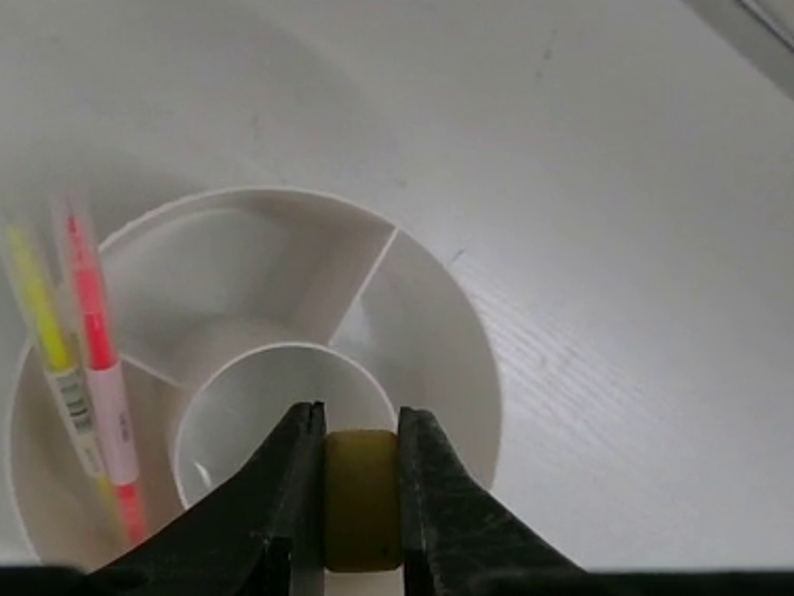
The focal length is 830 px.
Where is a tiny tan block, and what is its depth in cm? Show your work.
Position in the image: (361, 508)
Endpoints: (362, 430), (362, 571)
Size in the image = 571 - 430 = 141 px
True size ≈ 2.2 cm
Depth = focal length · true size / size in the image = 830 · 2.2 / 141 = 13.0 cm
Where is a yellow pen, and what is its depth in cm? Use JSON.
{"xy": [38, 306], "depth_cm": 21.0}
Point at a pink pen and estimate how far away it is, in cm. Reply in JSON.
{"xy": [93, 348], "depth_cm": 21.6}
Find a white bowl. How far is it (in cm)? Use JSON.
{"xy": [439, 333], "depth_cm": 27.4}
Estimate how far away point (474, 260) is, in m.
0.361
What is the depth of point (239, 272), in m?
0.313
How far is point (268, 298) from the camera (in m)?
0.318
